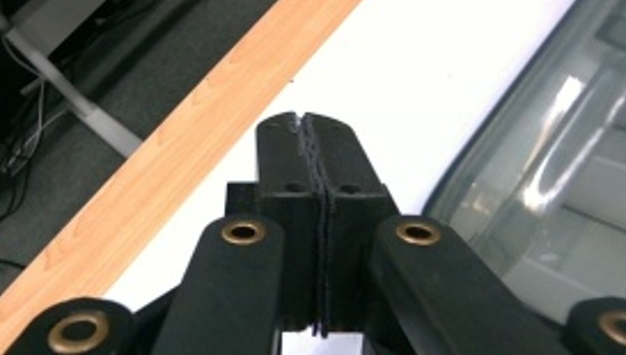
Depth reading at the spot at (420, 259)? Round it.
7 cm
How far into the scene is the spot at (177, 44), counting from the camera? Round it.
167 cm
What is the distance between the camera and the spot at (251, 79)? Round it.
38 cm
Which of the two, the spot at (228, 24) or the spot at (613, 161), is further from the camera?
The spot at (228, 24)
